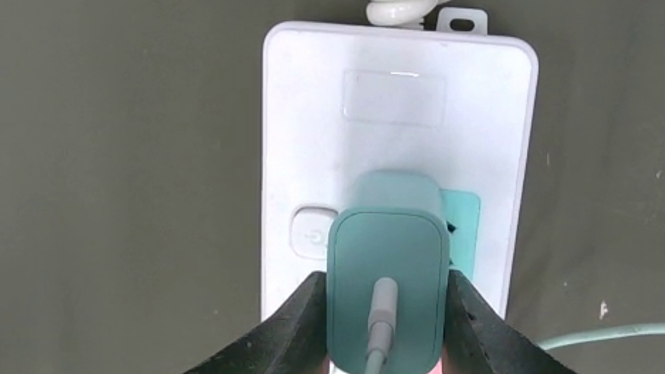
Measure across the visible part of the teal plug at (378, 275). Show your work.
Actual size ≈ 2.8 cm
Opposite edges: (327, 275), (448, 275)
Size in pixels = 448 - 327 = 121 px
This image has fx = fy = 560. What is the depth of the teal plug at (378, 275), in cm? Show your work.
Depth = focal length · actual size / size in pixels = 560 · 2.8 / 121 = 13.0 cm
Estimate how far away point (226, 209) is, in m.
0.201
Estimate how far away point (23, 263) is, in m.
0.215
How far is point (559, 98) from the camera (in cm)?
18.0
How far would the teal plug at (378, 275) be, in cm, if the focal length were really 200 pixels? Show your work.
Depth = focal length · actual size / size in pixels = 200 · 2.8 / 121 = 4.6 cm
